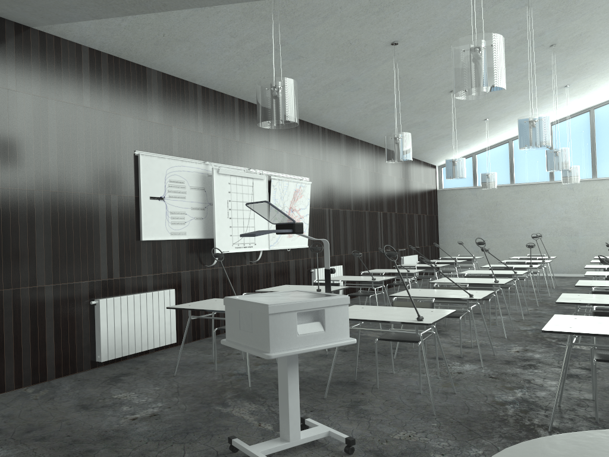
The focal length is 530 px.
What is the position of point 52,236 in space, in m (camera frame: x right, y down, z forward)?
(-2.35, 0.08, 4.93)

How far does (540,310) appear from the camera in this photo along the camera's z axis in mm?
8294

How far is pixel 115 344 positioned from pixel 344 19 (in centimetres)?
448

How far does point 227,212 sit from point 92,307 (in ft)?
7.05

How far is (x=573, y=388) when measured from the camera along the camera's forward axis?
4.23m

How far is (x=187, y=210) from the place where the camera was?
643cm

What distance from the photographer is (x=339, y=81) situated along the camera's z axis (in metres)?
7.94

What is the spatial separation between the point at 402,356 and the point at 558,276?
10121 millimetres

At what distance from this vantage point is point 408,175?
44.6ft

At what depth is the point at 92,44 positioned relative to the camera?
538 cm

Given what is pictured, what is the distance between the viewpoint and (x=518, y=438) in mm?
3275

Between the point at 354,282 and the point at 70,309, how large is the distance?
21.0 feet

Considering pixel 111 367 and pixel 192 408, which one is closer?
pixel 192 408

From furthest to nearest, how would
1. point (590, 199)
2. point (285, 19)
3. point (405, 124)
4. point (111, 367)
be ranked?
point (590, 199) > point (405, 124) > point (285, 19) > point (111, 367)

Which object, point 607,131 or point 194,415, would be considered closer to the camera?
point 194,415

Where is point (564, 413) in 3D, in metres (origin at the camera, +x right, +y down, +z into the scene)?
(1.81, 1.29, 3.68)

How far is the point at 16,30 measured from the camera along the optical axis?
15.6 ft

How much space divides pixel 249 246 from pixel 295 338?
14.4ft

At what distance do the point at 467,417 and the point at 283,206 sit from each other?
5.00m

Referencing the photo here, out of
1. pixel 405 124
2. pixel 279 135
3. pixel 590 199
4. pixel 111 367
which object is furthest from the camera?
pixel 590 199

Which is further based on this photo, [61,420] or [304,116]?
[304,116]

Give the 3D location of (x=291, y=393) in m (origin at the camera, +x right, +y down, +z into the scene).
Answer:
(-0.07, 0.96, 3.09)

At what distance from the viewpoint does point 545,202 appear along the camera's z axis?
1422 cm
